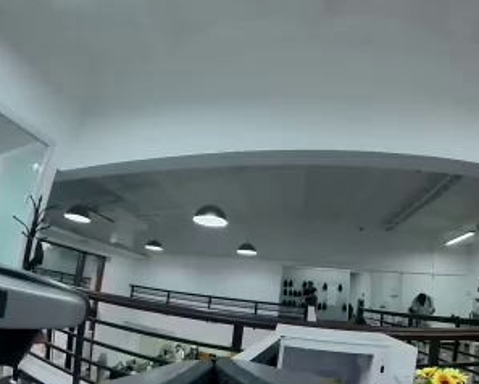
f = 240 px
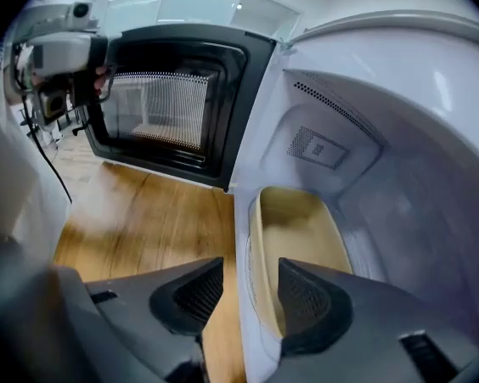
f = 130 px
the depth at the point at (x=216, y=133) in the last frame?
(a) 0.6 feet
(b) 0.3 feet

(a) 0.6 feet

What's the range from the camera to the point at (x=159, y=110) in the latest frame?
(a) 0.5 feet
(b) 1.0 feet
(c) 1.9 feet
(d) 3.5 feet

(a) 0.5 feet

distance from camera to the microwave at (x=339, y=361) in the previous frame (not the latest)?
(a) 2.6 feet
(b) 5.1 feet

(a) 2.6 feet

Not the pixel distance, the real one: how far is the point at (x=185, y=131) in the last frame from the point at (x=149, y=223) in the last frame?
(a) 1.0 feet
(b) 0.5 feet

(b) 0.5 feet

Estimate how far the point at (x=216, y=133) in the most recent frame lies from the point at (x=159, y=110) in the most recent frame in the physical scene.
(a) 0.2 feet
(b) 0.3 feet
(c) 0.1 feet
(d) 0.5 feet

(b) 0.3 feet

